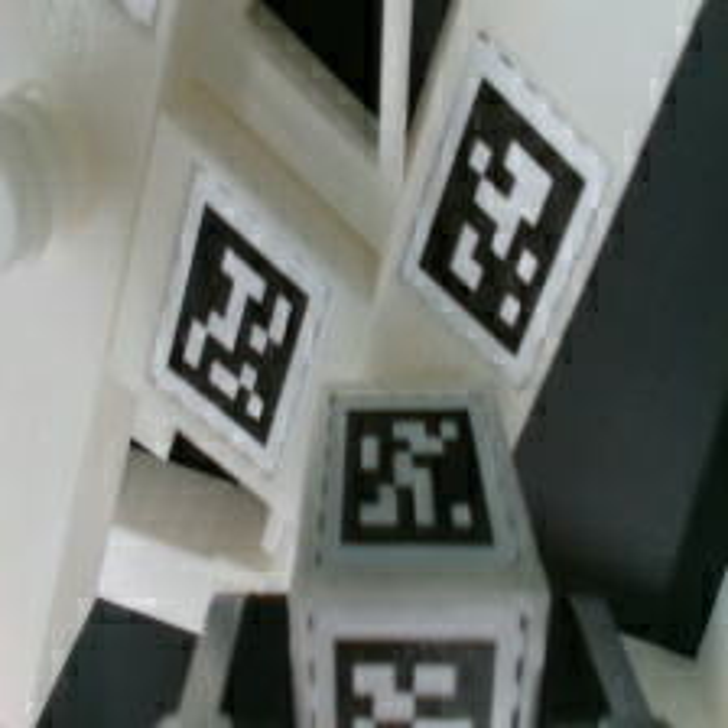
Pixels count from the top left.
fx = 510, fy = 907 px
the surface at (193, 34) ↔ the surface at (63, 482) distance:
5.7 centimeters
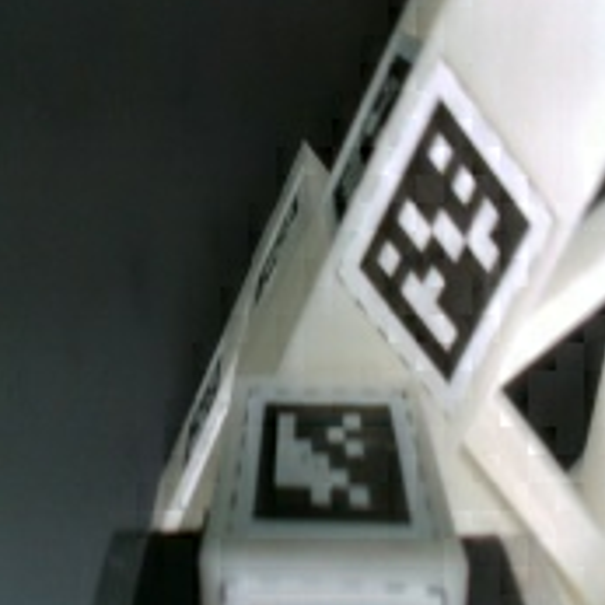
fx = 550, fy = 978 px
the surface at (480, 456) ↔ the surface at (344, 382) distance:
3.2 centimeters
